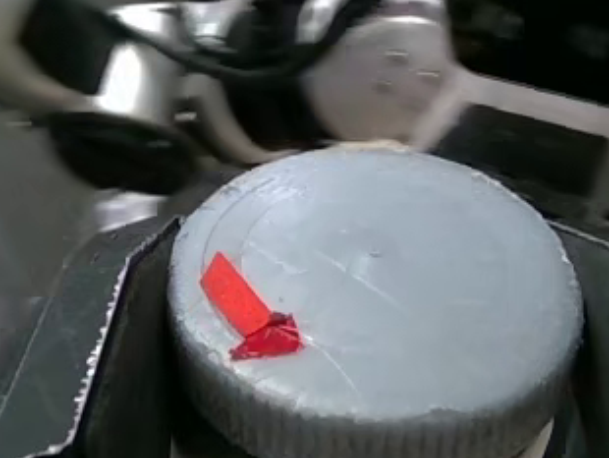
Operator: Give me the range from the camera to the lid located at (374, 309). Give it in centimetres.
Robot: 8.2 centimetres
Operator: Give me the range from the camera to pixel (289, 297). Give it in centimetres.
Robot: 8.2 centimetres
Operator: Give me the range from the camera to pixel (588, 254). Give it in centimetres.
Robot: 8.9 centimetres
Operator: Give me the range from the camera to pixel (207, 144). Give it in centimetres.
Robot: 32.7 centimetres
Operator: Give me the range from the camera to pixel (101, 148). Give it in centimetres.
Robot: 33.2 centimetres
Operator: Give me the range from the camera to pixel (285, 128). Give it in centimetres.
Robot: 31.4 centimetres
